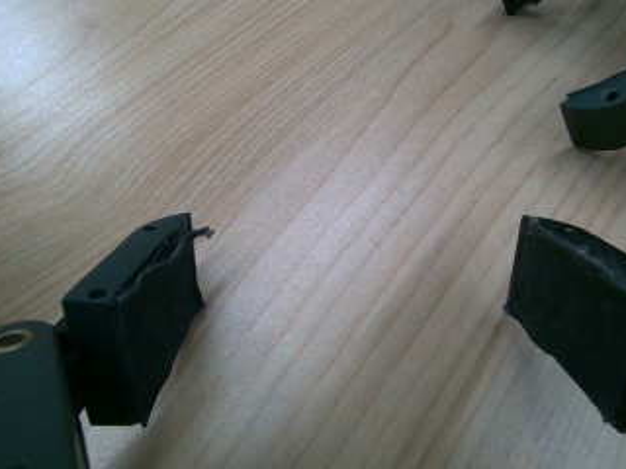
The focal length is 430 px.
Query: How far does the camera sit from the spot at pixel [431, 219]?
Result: 11.8 cm
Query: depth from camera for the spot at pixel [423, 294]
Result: 10.8 cm
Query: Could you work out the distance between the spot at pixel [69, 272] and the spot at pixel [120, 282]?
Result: 5.0 cm
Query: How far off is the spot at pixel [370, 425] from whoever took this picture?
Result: 9.2 cm
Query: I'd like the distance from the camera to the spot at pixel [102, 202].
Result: 11.4 cm
